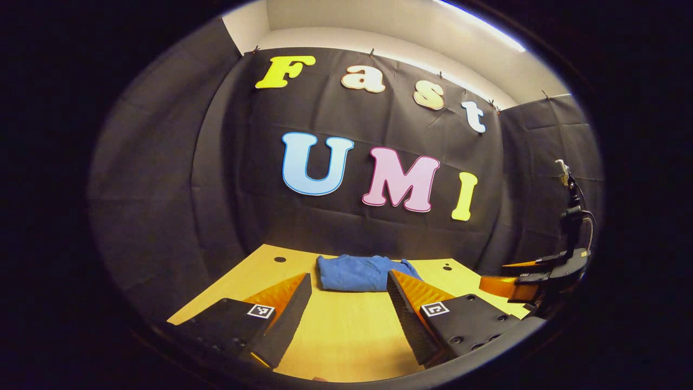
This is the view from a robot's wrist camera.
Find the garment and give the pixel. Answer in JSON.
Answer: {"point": [357, 272]}
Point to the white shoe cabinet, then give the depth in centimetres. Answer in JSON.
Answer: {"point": null, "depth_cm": null}
